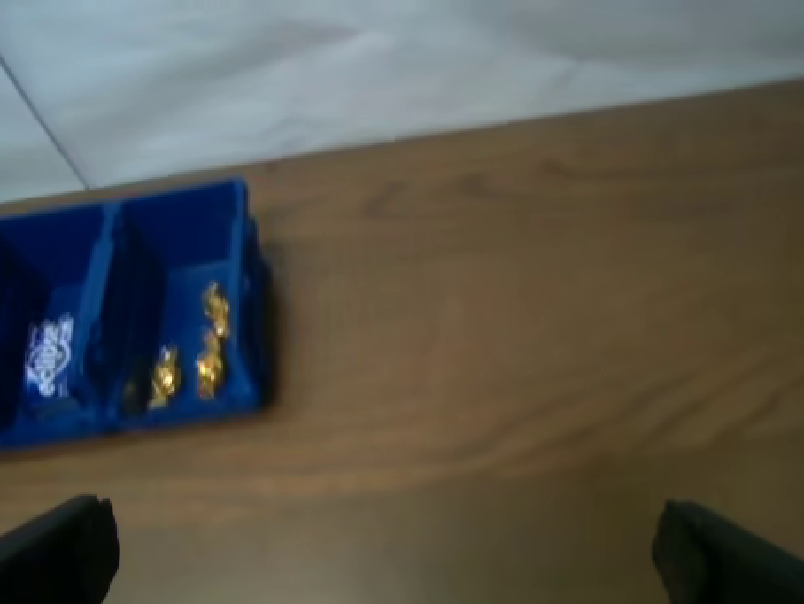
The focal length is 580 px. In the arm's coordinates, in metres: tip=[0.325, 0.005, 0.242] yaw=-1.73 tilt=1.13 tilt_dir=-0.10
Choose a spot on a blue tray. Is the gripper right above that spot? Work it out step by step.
Blue tray: at (108, 264)
Going straight down, the gripper lands: below the picture
Gap right in the picture ≈ -0.215 m
Gap up in the picture ≈ 0.222 m
Picture right, in the arm's axes = (cos(yaw), sin(yaw)) = (cos(-1.73), sin(-1.73)) = (-0.159, -0.987)
Picture up, in the arm's axes = (-sin(yaw), cos(yaw)) = (0.987, -0.159)
Move = gap right × picture right + gap up × picture up = -0.215 × (-0.159, -0.987) + 0.222 × (0.987, -0.159) = (0.253, 0.177) m
Goal = tip + move = (0.325, 0.005) + (0.253, 0.177) = (0.578, 0.182) m
Length of the move = √(0.253² + 0.177²) = 0.309 m
Lined up (within 0.02 m)? 0.309 ≥ 0.02, so no
